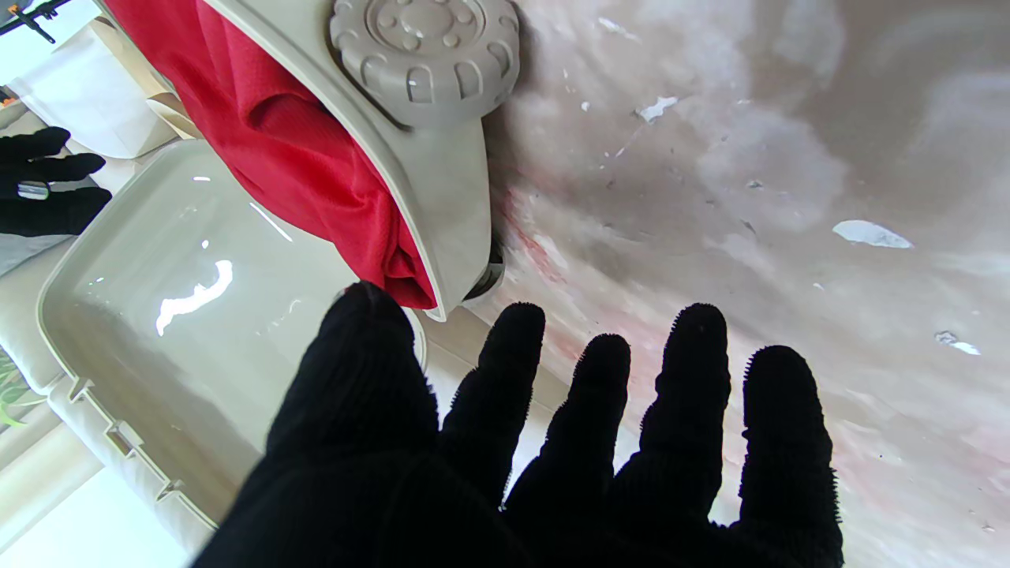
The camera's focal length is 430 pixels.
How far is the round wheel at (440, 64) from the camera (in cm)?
12.8
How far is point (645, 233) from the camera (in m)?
0.18
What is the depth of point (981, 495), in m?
0.16
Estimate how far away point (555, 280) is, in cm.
26.2
